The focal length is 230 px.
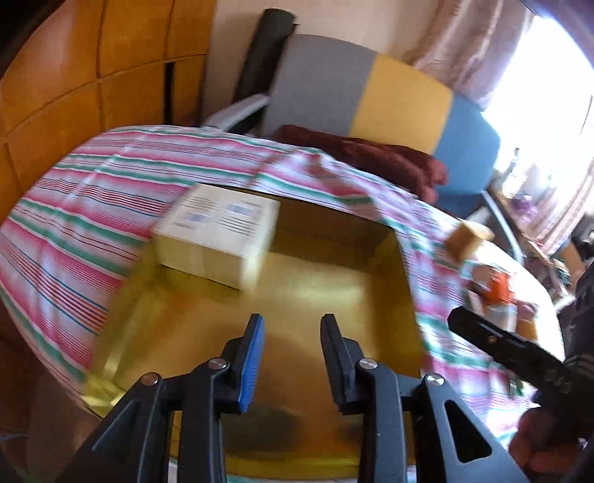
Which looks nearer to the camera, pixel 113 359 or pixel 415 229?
pixel 113 359

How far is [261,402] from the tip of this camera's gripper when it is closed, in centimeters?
10.4

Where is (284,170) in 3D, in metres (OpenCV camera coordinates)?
(-0.013, -0.158, 0.384)

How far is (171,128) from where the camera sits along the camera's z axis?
0.45m

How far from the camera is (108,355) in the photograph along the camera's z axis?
13.7 centimetres

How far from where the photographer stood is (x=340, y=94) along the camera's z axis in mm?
737

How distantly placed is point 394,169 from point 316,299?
534 millimetres

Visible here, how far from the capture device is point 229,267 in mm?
208

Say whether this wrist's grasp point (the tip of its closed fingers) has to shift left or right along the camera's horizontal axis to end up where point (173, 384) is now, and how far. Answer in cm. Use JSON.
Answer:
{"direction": "left", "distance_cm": 4.3}

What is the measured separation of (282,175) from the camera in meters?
0.38

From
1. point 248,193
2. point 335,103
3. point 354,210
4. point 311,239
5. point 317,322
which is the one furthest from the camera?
point 335,103

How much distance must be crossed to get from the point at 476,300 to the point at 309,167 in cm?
38.5

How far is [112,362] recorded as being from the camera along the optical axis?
5.64 inches

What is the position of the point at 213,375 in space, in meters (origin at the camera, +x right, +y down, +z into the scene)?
(-0.028, 0.041, 0.070)

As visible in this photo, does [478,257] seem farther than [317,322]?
Yes

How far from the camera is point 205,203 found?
0.23m

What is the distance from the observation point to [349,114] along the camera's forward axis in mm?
782

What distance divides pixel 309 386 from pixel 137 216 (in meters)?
0.31

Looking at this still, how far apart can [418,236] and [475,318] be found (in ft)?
0.90

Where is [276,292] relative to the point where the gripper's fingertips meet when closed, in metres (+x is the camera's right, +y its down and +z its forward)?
(-0.017, 0.001, 0.114)

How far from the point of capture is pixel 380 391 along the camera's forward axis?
6.2cm

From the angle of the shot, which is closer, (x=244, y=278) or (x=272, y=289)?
(x=244, y=278)

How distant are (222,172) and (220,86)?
43.17 inches

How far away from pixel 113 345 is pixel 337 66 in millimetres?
1061

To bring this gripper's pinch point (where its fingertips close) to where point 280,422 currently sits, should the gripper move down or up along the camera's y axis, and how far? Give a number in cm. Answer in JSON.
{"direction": "down", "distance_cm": 10.8}

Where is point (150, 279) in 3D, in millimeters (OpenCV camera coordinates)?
(-150, 21, 209)

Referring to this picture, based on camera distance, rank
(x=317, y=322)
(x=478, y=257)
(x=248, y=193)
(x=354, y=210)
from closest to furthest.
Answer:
(x=317, y=322)
(x=248, y=193)
(x=354, y=210)
(x=478, y=257)
